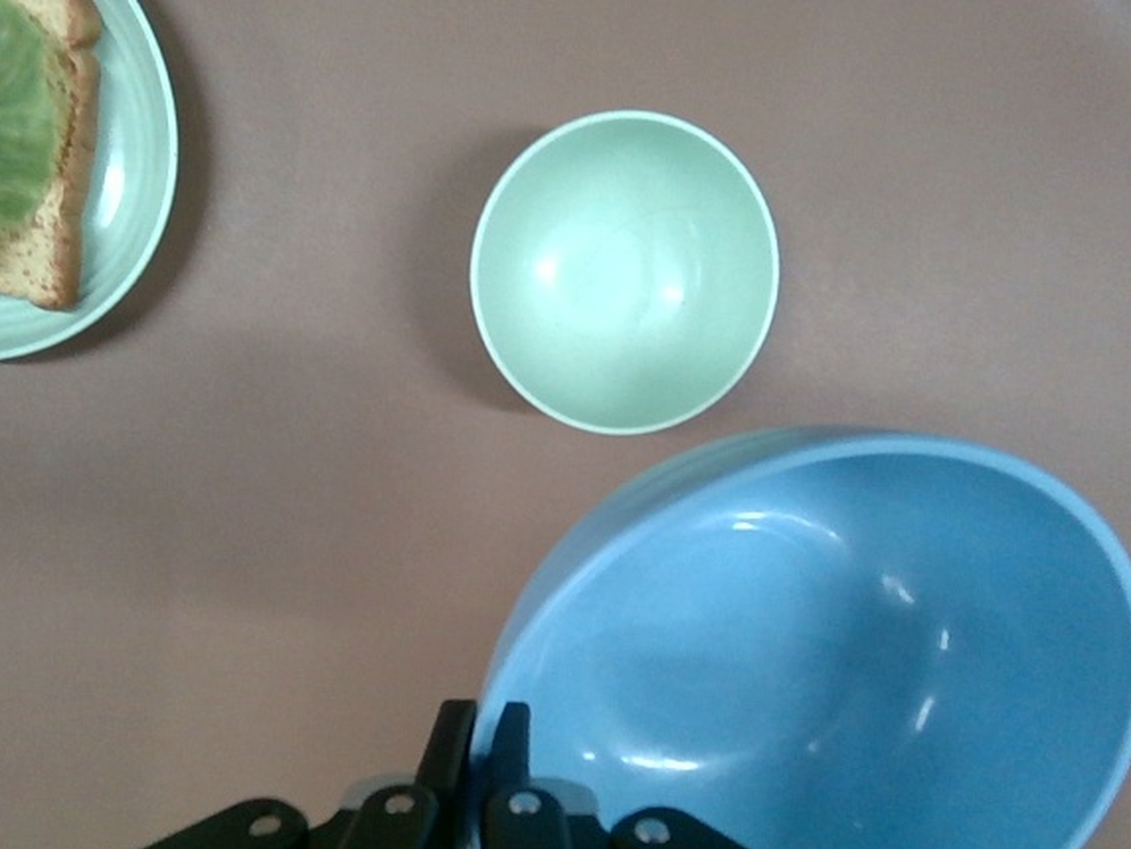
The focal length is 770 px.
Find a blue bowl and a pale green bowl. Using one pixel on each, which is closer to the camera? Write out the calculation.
Blue bowl: pixel (847, 644), depth ≈ 18.7 cm
Pale green bowl: pixel (627, 252), depth ≈ 36.8 cm
Comparison: 18.7 < 36.8
Answer: blue bowl
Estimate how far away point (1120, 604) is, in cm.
13.7
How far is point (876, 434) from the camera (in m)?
0.125
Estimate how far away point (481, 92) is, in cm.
35.4
